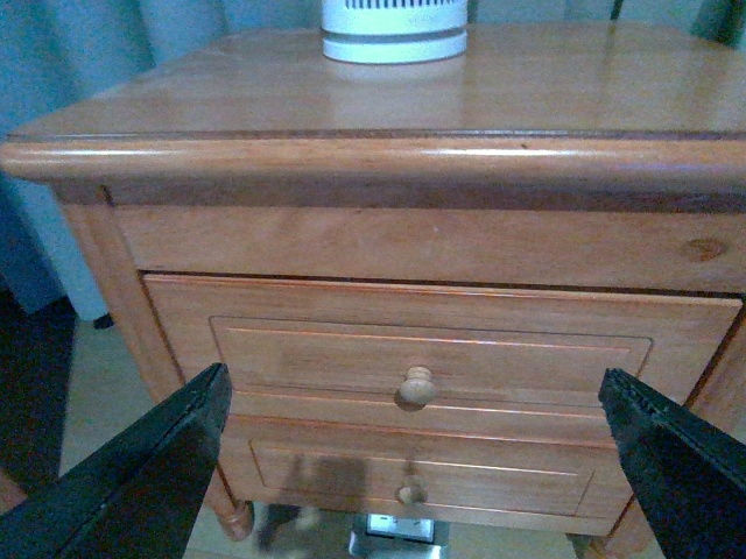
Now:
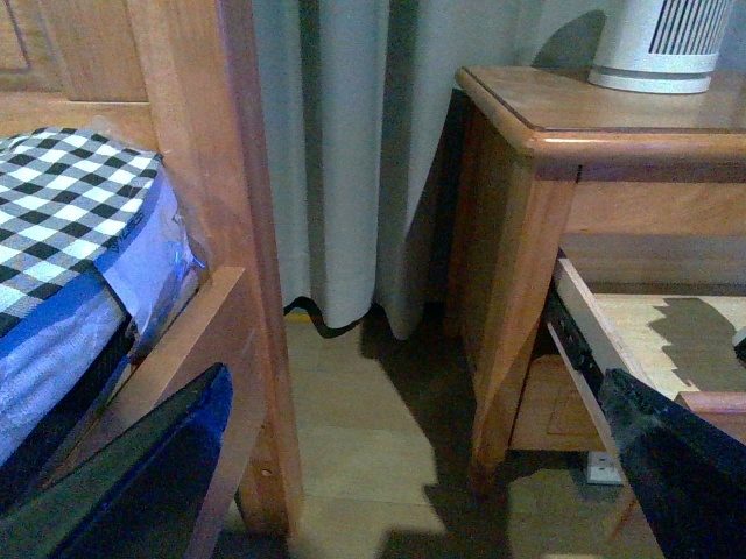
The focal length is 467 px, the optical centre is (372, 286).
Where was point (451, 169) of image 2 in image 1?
hidden
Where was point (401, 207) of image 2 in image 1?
hidden
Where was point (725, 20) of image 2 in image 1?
out of view
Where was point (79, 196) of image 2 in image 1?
out of view
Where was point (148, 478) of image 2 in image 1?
on the gripper
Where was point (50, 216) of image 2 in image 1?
out of view
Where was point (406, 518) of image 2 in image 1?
out of view
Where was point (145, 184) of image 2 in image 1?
out of view
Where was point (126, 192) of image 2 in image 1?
out of view
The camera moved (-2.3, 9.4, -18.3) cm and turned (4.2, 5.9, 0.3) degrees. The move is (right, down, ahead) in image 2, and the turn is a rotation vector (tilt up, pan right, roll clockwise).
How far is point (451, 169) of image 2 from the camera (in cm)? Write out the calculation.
Match in image 1: hidden, so can't triangulate
Depth ≈ 78.8 cm
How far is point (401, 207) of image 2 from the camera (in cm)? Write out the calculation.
Match in image 1: hidden, so can't triangulate
Depth ≈ 79.1 cm
